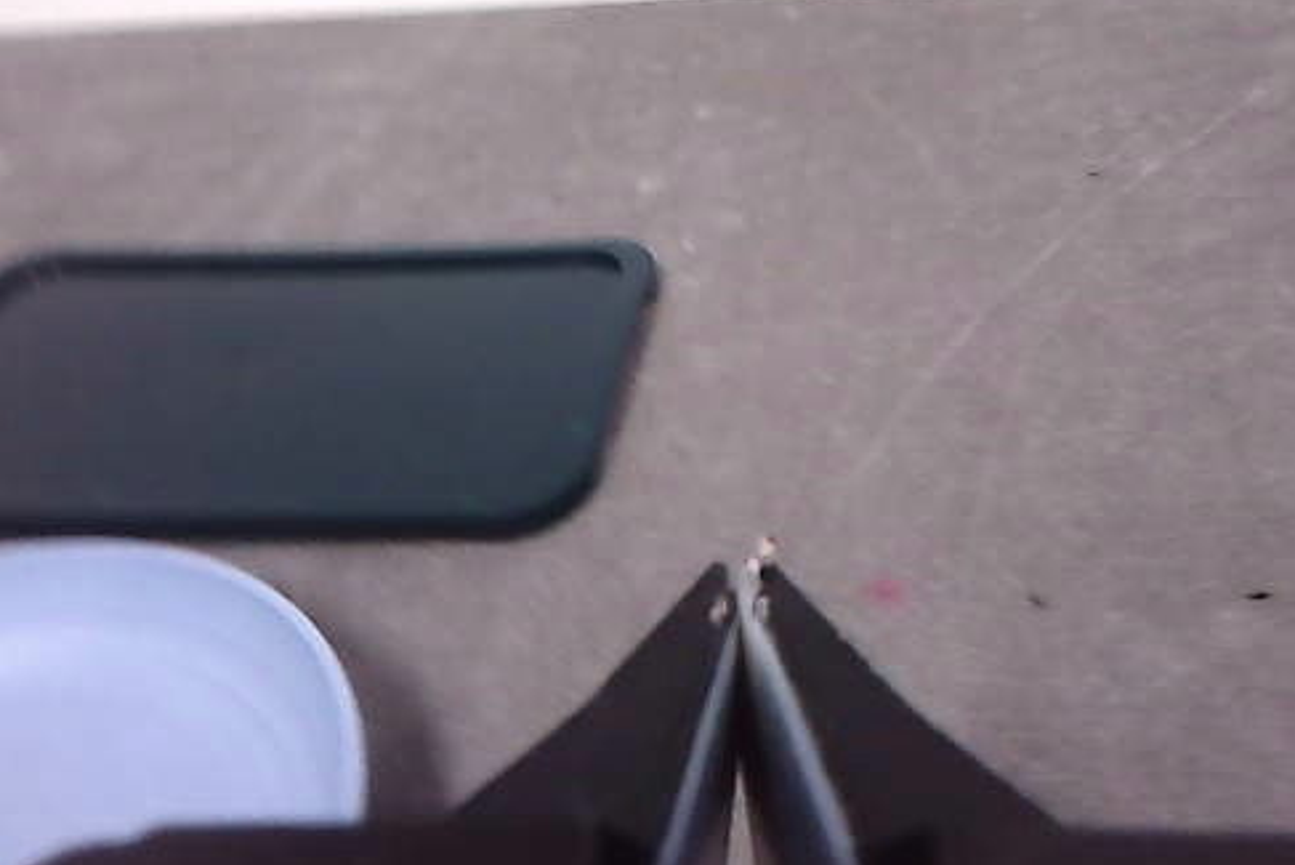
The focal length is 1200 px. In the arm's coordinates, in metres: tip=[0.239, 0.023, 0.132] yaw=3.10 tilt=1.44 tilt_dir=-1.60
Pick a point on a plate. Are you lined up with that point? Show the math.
Plate: pixel (86, 741)
Going straight down, the gripper lands: below the picture
Error right in the picture ≈ -0.164 m
Error up in the picture ≈ 0.111 m
Picture right, in the arm's axes = (cos(yaw), sin(yaw)) = (cos(3.10), sin(3.10)) = (-0.999, 0.042)
Picture up, in the arm's axes = (-sin(yaw), cos(yaw)) = (-0.042, -0.999)
Move = error right × picture right + error up × picture up = -0.164 × (-0.999, 0.042) + 0.111 × (-0.042, -0.999) = (0.159, -0.118) m
New position = tip + move = (0.239, 0.023) + (0.159, -0.118) = (0.398, -0.095) m
Length of the move = √(0.159² + (-0.118)²) = 0.198 m
Lined up (within 0.02 m)? 0.198 ≥ 0.02, so no
